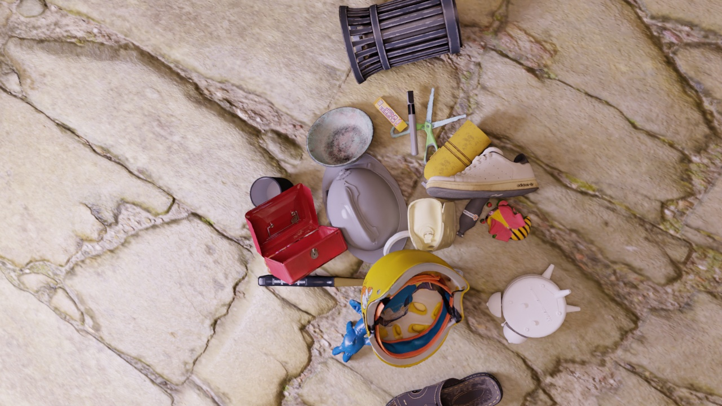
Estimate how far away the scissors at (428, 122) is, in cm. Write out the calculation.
Opposite edges: (434, 88), (392, 136)
Real size across the line of sight ≈ 14.1 cm
Size in pixels = √((434 − 392)² + (136 − 88)²) = 64 px
Focal length ≈ 520 px
Distance = focal length × real size / size in pixels = 520 × 14.1 / 64 = 114.6 cm
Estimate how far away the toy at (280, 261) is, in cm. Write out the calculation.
Opposite edges: (264, 260), (297, 241)
Real size across the line of sight ≈ 8.9 cm
Size in pixels = √((297 − 264)² + (260 − 241)²) = 38 px
Distance = focal length × real size / size in pixels = 520 × 8.9 / 38 = 121.8 cm
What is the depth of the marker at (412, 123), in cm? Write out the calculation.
Opposite edges: (410, 90), (414, 155)
Real size across the line of sight ≈ 14.4 cm
Size in pixels = √((414 − 410)² + (155 − 90)²) = 65 px
Distance = focal length × real size / size in pixels = 520 × 14.4 / 65 = 115.2 cm
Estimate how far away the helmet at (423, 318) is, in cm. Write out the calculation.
Opposite edges: (413, 249), (413, 365)
Real size across the line of sight ≈ 23.1 cm
Size in pixels = 365 − 249 = 116 px
Distance = focal length × real size / size in pixels = 520 × 23.1 / 116 = 103.6 cm
